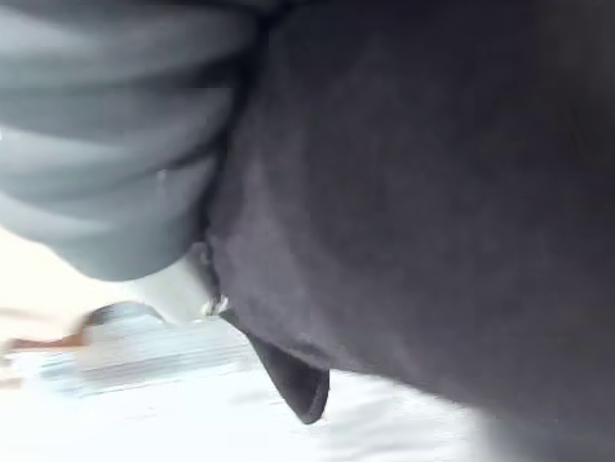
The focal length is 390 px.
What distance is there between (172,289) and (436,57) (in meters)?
0.07

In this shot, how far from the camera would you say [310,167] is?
6.6 cm

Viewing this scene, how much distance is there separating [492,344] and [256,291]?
0.158 feet

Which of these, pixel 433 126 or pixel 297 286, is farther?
pixel 297 286

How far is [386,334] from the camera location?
0.07 meters

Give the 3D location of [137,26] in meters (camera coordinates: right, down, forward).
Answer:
(-0.022, -0.026, 0.050)

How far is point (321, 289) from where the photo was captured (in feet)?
0.24

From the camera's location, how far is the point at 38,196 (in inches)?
2.67

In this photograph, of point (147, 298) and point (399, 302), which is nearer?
point (399, 302)

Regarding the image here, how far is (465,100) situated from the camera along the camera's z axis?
4.9 centimetres

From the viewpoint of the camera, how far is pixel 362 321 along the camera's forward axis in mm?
69

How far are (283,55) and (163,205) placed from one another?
0.04 metres

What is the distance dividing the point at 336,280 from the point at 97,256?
0.167ft

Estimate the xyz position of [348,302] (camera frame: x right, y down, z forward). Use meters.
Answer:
(0.007, 0.013, 0.069)

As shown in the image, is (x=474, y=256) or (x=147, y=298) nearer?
(x=474, y=256)

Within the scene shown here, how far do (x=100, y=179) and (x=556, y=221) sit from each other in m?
0.07

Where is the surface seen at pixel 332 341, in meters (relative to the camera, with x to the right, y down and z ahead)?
(0.005, 0.021, 0.074)

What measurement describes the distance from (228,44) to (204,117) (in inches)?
0.49

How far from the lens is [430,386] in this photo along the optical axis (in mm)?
63

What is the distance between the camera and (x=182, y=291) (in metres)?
0.09

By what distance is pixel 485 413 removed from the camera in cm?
6.1
